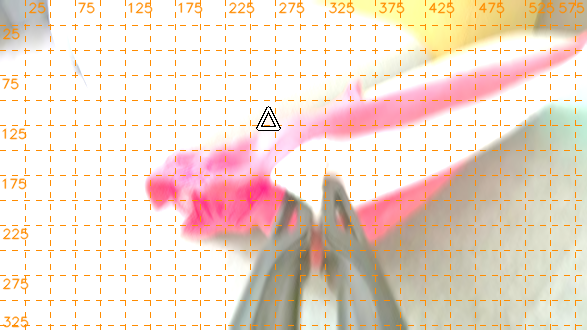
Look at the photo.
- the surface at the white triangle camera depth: 19 inches.
